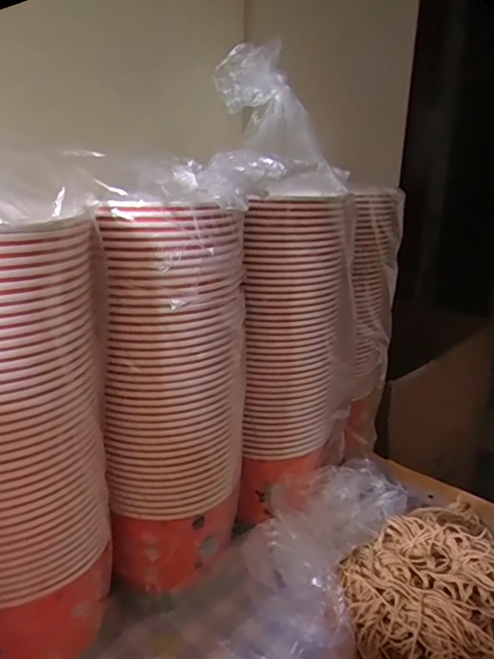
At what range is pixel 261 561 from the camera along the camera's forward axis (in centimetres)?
58.9

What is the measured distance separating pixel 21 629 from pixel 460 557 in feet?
1.422

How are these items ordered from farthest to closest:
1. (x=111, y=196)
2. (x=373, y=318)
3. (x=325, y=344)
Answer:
(x=373, y=318) > (x=325, y=344) > (x=111, y=196)

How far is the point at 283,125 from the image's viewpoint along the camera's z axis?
0.561 metres

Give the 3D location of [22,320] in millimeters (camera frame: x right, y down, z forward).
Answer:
(-151, -6, 348)

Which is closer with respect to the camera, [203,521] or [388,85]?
[203,521]

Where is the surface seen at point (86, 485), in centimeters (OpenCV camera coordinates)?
(-13.2, 12.8, 42.7)

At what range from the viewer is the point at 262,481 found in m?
0.640

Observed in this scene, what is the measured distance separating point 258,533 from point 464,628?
0.216 m

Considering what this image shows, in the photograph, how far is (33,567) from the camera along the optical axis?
0.407 metres

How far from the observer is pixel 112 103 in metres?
0.766

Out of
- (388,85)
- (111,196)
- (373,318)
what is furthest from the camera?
(388,85)

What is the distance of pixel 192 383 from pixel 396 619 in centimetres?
30.7

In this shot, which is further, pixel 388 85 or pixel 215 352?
pixel 388 85

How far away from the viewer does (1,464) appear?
371mm

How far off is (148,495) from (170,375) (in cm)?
13.1

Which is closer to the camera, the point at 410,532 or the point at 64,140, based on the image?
the point at 410,532

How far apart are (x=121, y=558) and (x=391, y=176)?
830 mm

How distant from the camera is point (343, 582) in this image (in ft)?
1.815

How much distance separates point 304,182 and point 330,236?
6.3 cm

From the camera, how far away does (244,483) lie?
644mm

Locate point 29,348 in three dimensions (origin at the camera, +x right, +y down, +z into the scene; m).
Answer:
(-0.150, 0.013, 0.355)

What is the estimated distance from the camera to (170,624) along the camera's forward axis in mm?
556
